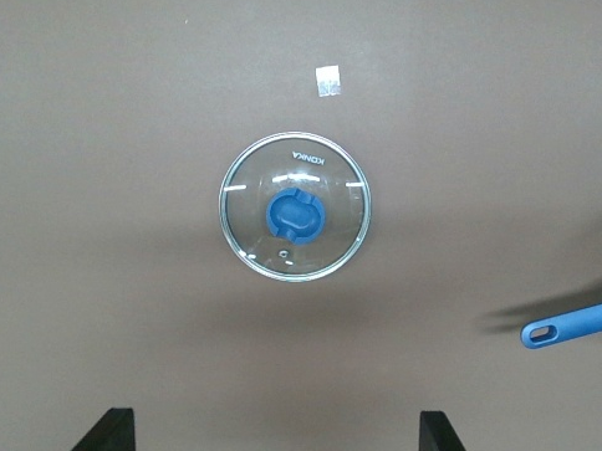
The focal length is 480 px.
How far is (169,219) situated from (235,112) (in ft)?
0.469

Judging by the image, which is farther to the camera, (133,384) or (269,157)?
(133,384)

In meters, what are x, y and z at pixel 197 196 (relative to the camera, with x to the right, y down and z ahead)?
(-0.118, -0.032, 0.552)

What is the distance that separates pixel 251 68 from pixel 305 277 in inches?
9.47

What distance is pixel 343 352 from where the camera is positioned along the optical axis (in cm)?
58.8

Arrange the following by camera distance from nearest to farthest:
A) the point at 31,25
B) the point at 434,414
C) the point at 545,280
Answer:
the point at 434,414 → the point at 31,25 → the point at 545,280

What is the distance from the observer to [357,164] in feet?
1.781

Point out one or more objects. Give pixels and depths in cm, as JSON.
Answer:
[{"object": "small white scrap", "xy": [331, 80], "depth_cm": 53.1}, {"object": "lid", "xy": [295, 208], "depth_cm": 50.4}]

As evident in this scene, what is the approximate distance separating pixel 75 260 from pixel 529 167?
1.763 feet

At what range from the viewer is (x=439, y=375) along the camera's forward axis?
59.4 cm

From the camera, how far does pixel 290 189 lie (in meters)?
0.505

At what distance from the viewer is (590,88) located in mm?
535

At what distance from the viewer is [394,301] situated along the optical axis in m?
0.577

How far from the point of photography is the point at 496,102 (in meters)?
0.537

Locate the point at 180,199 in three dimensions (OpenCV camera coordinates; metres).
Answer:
(-0.136, -0.029, 0.553)

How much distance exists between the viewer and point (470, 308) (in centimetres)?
57.9

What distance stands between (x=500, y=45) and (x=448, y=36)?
5.9cm

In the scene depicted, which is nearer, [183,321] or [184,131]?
[184,131]
